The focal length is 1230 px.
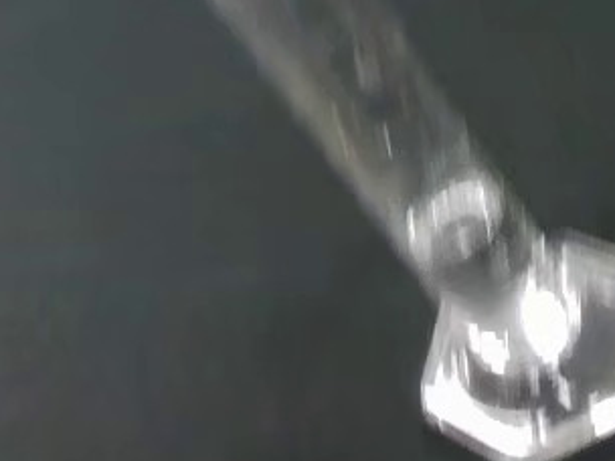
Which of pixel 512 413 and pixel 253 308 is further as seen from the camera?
pixel 253 308

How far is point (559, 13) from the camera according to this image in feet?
1.246

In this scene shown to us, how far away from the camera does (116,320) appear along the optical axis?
0.391 meters

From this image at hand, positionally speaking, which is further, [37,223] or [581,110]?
[37,223]

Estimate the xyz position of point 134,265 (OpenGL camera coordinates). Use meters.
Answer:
(-0.057, -0.012, -0.406)

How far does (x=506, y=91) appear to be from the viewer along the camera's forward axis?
1.202 feet

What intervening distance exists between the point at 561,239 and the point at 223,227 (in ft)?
0.397

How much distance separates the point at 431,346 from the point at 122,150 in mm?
192

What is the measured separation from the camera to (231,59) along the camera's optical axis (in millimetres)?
468

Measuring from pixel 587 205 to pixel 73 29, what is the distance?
0.318m

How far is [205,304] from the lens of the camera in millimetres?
372

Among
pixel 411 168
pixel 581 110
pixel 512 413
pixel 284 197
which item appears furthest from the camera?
pixel 284 197

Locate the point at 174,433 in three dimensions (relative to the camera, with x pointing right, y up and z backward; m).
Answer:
(-0.036, -0.055, -0.340)

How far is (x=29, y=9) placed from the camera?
61.2 cm

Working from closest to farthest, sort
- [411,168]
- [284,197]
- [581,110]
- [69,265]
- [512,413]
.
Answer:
[411,168] → [512,413] → [581,110] → [284,197] → [69,265]

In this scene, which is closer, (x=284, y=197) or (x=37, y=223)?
(x=284, y=197)

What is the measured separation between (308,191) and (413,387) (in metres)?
0.095

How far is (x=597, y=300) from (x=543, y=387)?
2.4cm

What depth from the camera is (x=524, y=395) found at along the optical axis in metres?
0.279

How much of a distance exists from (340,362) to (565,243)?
0.065 m

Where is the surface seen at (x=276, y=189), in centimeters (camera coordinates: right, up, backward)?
(-1.0, 1.3, -39.3)

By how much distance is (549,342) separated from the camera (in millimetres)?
277

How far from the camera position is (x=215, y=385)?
0.345 m
